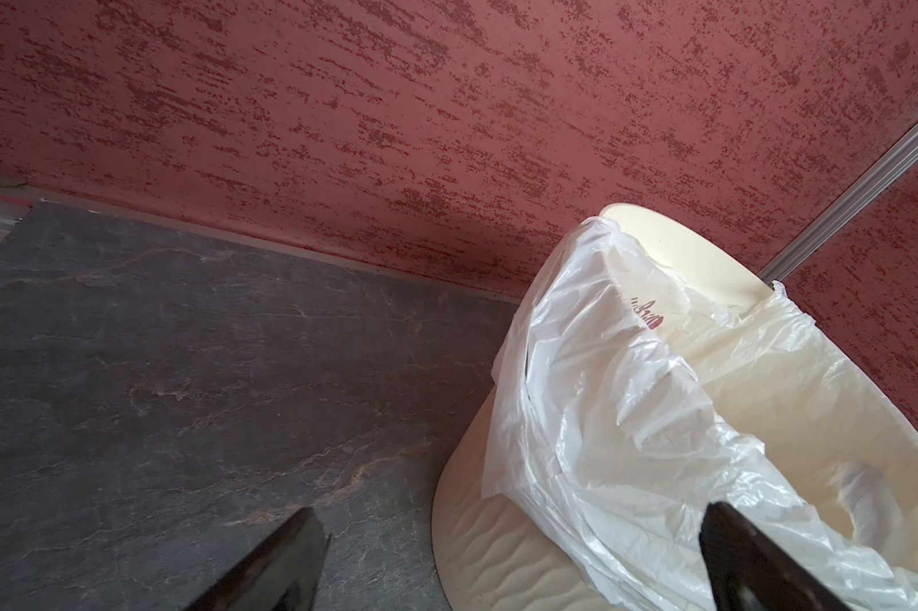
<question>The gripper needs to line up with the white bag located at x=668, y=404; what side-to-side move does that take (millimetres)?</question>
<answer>right: 59 mm</answer>
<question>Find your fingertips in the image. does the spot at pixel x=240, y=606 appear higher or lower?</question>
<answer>lower</answer>
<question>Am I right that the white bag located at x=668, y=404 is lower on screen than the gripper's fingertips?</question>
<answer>no</answer>
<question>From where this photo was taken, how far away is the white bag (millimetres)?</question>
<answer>148 mm</answer>
